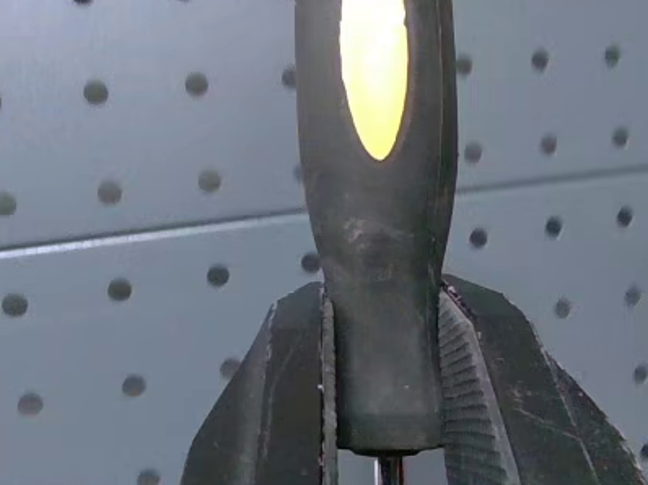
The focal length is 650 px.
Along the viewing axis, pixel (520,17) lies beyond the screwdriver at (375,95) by 10.4cm.
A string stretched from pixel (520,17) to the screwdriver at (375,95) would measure 12.6cm.
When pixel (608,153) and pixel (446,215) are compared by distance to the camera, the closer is pixel (446,215).
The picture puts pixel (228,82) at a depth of 17.4cm.
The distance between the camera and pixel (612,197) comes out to 20.2cm.
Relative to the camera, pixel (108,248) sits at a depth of 16.9cm.
